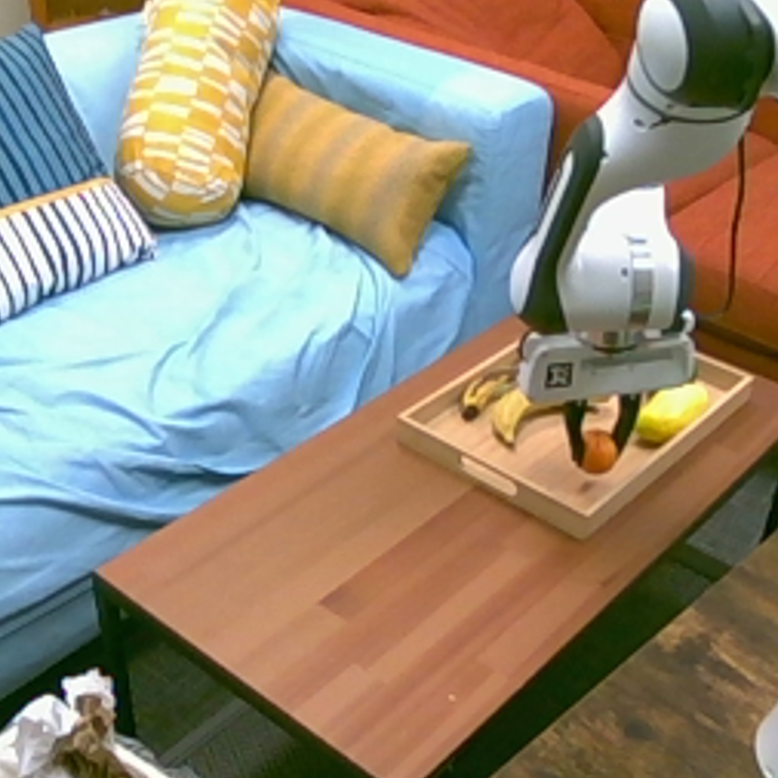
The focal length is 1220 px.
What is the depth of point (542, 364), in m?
1.35
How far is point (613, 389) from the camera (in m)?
1.38
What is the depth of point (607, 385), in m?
1.38
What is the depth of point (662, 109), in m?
1.01
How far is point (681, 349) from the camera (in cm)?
137.0
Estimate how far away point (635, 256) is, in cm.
119.7
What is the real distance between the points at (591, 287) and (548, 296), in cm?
4.4
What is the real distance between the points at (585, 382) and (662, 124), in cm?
40.6
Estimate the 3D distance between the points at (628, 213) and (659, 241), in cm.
4.8
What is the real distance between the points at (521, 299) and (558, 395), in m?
0.19
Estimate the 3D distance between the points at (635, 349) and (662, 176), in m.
0.33
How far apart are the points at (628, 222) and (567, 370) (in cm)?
19.8
